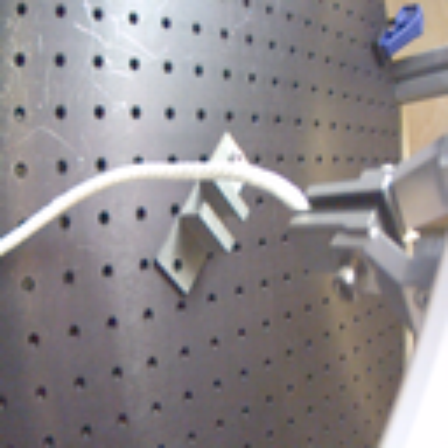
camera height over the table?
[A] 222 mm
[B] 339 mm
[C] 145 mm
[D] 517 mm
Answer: A
